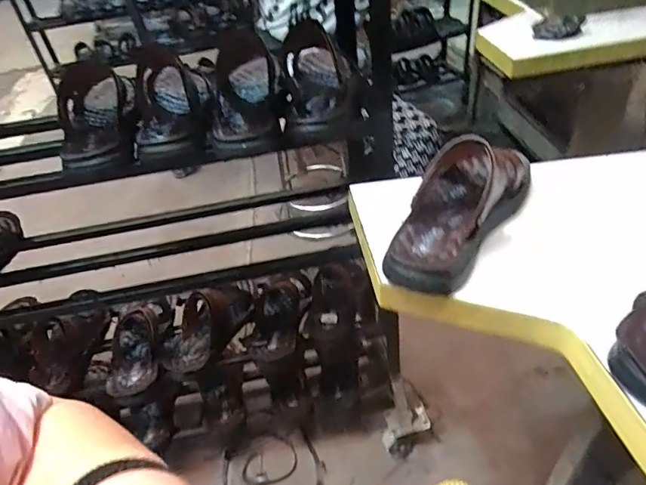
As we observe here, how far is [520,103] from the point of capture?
159.8 centimetres

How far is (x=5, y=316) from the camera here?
0.752 metres

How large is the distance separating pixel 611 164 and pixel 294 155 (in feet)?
3.496

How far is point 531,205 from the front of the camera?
580mm

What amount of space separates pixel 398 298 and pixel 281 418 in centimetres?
71.1

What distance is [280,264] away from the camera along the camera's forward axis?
2.554ft

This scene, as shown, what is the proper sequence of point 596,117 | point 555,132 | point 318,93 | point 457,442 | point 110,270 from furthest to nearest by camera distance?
point 555,132 → point 596,117 → point 457,442 → point 110,270 → point 318,93

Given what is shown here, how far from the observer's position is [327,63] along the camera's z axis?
80.1 cm

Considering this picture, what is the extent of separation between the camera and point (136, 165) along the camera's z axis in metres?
0.615

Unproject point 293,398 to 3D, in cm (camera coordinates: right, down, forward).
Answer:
(-6.6, 35.3, 104.6)

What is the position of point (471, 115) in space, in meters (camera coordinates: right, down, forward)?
(0.627, -0.534, 1.951)

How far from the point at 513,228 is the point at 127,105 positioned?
1.973ft

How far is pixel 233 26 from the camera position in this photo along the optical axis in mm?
1946

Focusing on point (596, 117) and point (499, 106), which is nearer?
point (596, 117)

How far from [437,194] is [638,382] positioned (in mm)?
283

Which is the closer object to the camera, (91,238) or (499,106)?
(91,238)

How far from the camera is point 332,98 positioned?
25.38 inches

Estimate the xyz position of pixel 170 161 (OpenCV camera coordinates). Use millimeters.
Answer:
(-201, -107, 608)

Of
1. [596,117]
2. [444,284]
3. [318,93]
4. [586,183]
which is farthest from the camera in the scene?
[596,117]

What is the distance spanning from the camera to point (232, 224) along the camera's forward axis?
3.119 feet

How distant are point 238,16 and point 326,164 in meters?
0.737

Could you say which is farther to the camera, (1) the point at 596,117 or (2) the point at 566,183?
(1) the point at 596,117

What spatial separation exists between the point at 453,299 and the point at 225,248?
512mm
